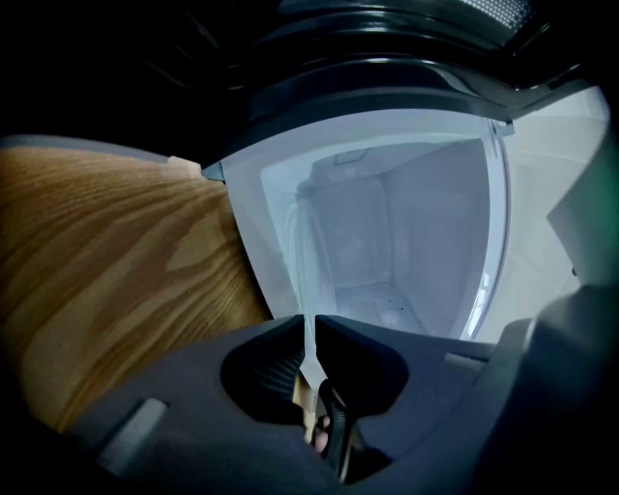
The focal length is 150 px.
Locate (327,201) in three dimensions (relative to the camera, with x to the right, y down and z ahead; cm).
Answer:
(3.9, -9.6, 32.5)

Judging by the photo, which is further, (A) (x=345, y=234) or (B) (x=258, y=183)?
(A) (x=345, y=234)

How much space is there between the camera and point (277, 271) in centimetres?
11.2

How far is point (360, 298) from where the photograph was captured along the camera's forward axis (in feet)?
1.093

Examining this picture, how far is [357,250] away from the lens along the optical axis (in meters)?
0.348

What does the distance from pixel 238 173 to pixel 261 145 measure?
0.076 ft

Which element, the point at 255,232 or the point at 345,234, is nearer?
the point at 255,232

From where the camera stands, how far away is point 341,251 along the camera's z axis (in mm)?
347

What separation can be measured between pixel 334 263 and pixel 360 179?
0.676ft

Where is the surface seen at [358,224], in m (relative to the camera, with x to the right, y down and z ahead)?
(0.114, -0.045, 0.335)

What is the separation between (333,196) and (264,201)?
0.852ft

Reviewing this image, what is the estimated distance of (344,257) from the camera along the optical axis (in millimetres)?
351

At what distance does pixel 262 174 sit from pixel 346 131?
0.193 ft

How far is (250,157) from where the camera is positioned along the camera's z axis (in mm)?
80

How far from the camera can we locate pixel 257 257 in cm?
9.9

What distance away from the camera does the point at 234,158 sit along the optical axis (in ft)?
0.263
